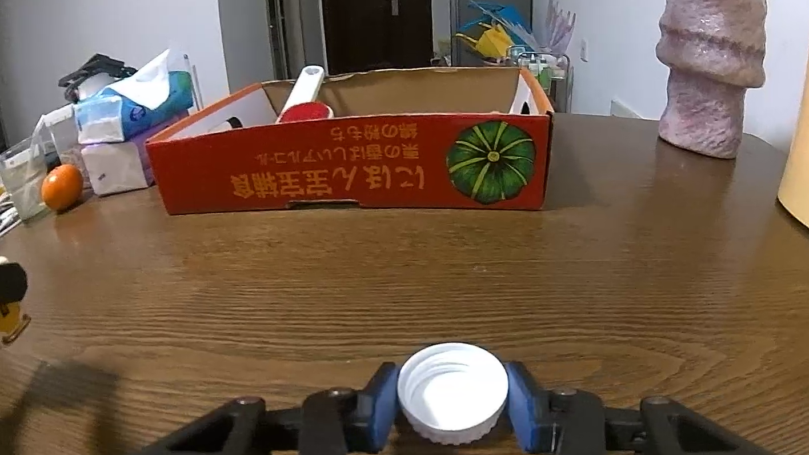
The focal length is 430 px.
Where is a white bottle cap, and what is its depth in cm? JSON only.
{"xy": [453, 387], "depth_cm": 14.0}
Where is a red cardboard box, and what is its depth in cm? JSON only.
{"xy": [440, 137], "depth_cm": 26.6}
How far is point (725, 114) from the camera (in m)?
0.382
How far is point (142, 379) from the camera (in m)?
0.169
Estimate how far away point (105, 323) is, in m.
0.201
